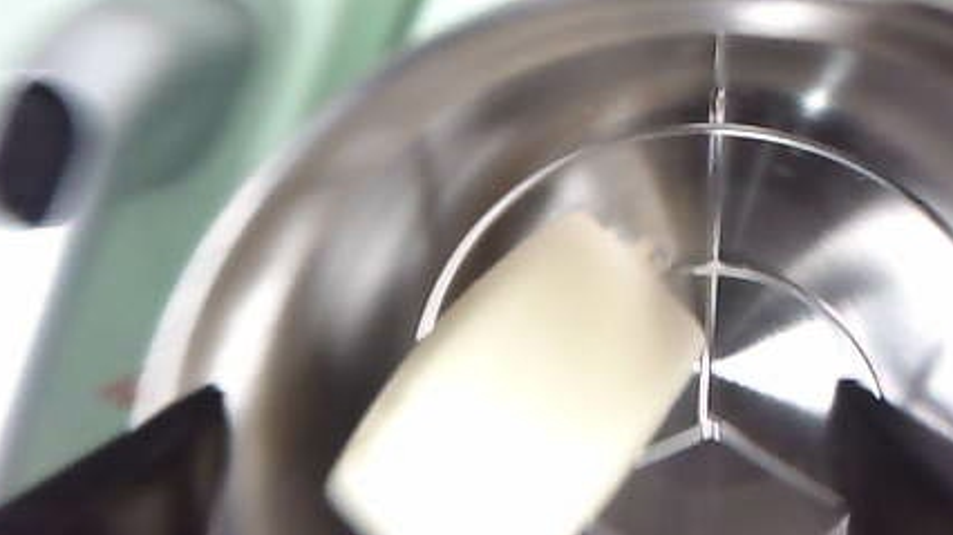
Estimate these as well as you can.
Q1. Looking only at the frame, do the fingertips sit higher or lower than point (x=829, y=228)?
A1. Lower

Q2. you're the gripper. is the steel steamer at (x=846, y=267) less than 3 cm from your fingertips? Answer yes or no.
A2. No

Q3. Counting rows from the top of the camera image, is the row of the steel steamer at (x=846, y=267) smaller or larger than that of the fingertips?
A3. Smaller

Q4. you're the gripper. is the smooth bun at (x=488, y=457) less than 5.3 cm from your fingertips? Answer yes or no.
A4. Yes

